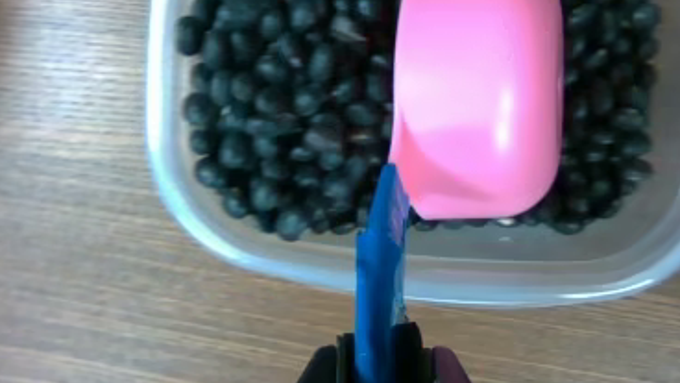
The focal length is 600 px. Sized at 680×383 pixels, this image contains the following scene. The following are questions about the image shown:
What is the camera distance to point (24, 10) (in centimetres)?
24.9

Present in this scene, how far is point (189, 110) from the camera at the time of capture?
16.8cm

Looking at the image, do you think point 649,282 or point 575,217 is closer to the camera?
point 649,282

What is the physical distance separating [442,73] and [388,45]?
1.41 inches

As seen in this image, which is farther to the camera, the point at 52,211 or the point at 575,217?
the point at 52,211

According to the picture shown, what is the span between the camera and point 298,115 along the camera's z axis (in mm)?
169

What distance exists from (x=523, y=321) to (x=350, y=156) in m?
0.11

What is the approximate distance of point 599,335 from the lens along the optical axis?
228 millimetres

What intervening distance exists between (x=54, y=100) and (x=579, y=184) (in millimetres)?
206

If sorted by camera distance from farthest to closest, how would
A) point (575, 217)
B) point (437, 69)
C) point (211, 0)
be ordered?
point (575, 217)
point (211, 0)
point (437, 69)

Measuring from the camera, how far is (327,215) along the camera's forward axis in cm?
17.8

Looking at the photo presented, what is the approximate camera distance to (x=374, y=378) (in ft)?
0.26

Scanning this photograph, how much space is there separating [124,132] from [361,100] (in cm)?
12.2

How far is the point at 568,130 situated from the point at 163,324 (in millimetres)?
177

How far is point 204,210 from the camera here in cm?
17.1

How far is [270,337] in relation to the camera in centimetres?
24.9

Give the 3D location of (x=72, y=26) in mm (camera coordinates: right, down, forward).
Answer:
(-107, -67, 247)

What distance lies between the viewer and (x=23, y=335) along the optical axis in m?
0.27

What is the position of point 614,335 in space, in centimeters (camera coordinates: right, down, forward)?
(10.7, 5.6, 22.7)

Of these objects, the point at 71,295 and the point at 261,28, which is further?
the point at 71,295

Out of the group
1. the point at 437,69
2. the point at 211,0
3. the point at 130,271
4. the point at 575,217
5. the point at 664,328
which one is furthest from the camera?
the point at 130,271

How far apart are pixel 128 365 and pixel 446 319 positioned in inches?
5.26

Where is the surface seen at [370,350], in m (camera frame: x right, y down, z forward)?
(0.004, 0.021, 0.080)
